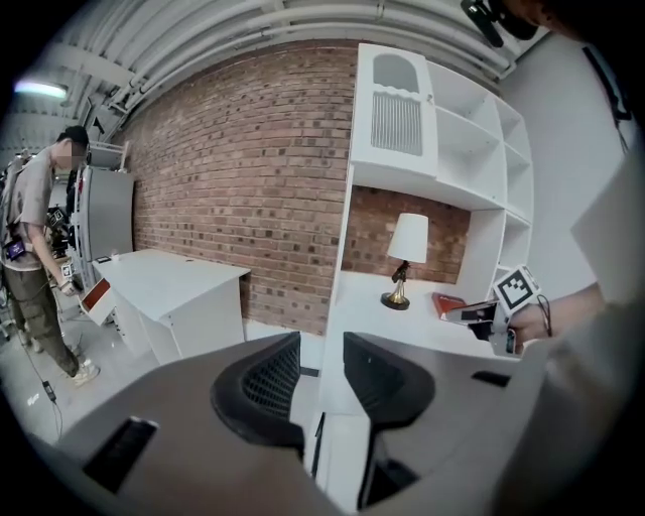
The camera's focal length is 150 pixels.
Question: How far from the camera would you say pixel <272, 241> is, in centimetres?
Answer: approx. 86.3 cm

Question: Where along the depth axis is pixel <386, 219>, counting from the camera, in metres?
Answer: approx. 0.762 m

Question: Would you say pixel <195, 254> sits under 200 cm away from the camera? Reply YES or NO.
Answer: YES

